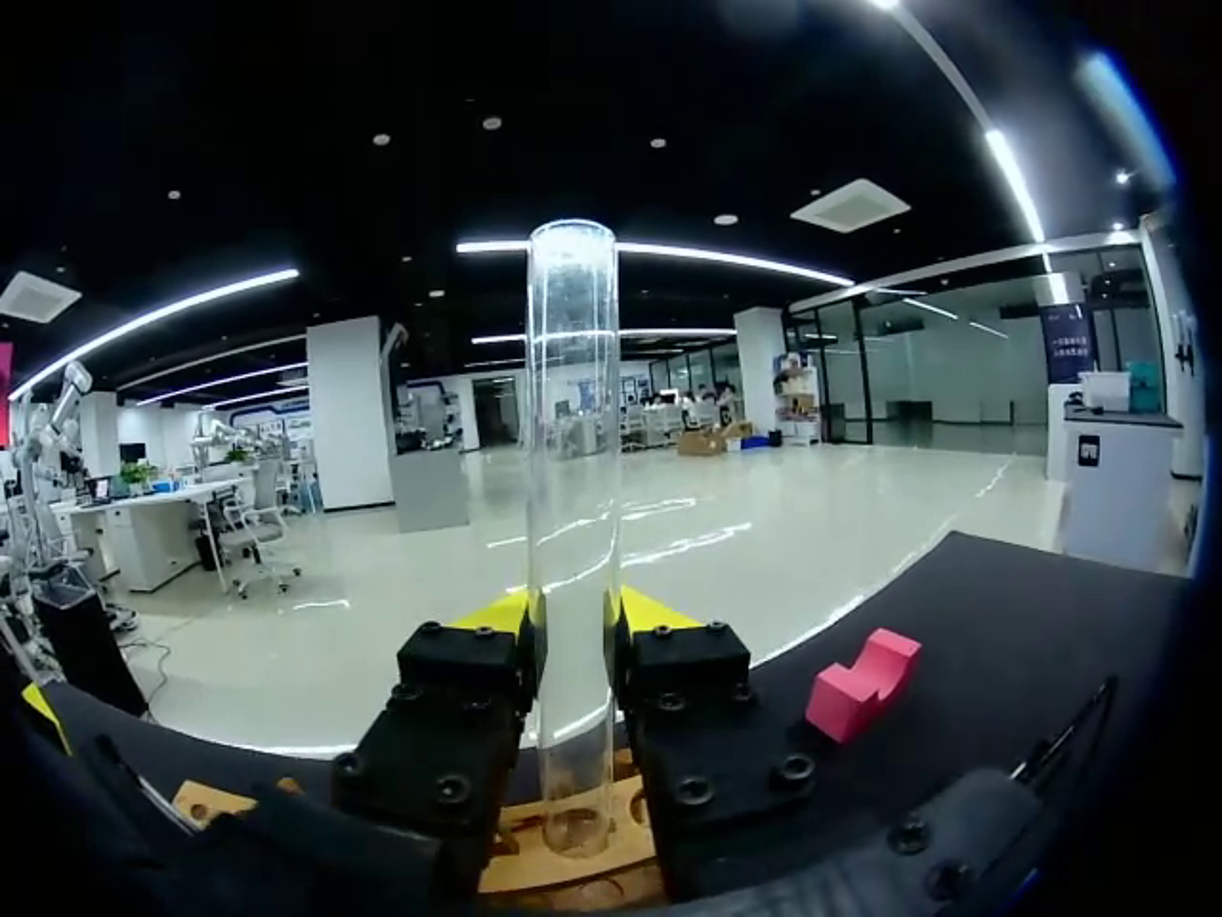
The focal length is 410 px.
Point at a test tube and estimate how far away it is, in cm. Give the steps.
Pixel: (575, 272)
Edge pixels: (527, 537), (617, 537)
Size in pixels = 617 - 527 = 90 px
True size ~ 2.2 cm
Depth = focal length * true size / size in pixels = 410 * 2.2 / 90 = 10.0 cm
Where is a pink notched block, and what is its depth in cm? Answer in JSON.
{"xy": [850, 696], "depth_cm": 15.9}
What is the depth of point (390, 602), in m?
2.030
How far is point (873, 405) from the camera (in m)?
4.708
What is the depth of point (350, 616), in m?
1.829
